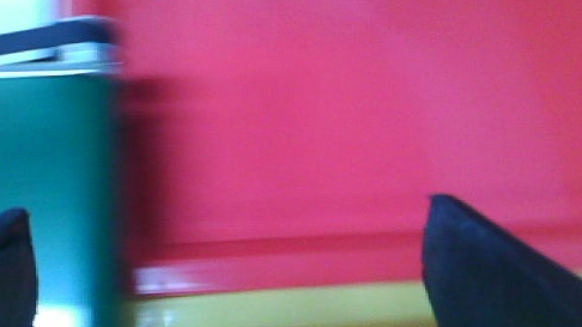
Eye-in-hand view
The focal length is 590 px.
the red tray at pixel 362,1 left-right offset from the gripper axis (m): right 0.072
TCP approach distance the red tray at pixel 362,1 (m): 0.227
